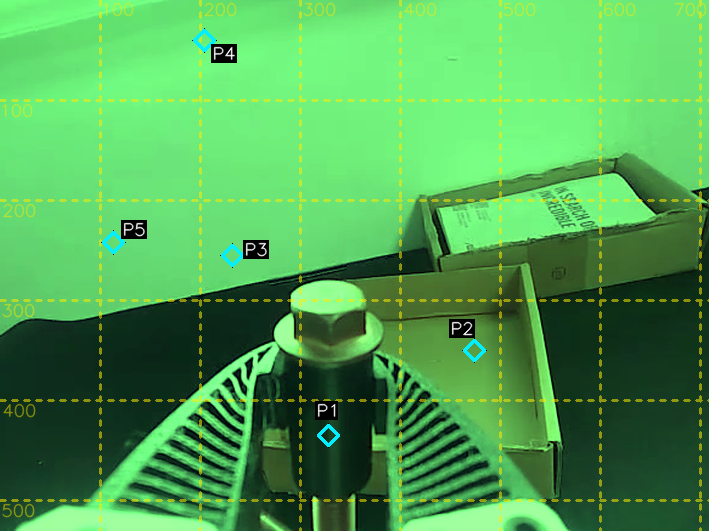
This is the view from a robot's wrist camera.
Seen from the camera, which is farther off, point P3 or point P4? Looks like point P3.
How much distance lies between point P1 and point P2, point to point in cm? 26.7cm or so.
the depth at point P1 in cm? I'd estimate 11.7cm.
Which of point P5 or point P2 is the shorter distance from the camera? Point P2 is the nearer one.
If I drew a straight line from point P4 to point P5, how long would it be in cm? Just about 20.1cm.
